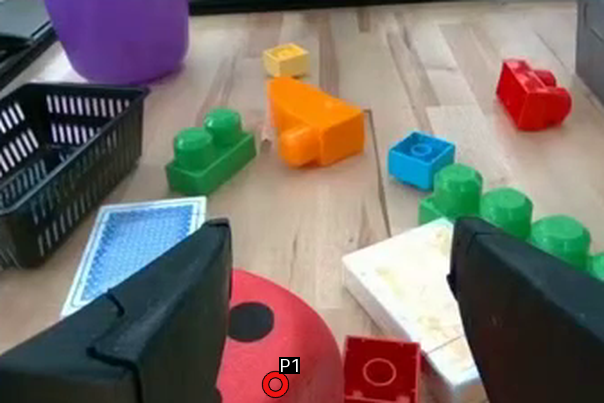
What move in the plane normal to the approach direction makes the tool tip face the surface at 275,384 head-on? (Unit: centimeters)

Left by 1.6 cm, then down by 6.7 cm

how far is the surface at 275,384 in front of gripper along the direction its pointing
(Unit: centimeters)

Roughly 3.6 cm

